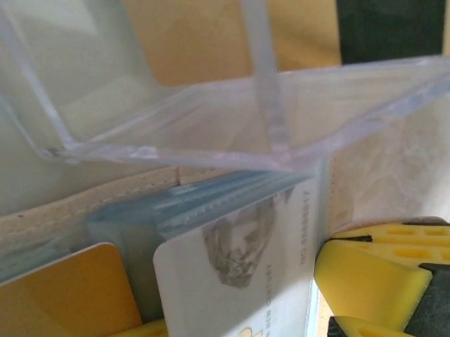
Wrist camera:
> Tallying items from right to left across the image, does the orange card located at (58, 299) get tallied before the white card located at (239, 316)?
no
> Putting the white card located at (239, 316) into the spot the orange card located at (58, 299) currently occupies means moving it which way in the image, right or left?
left
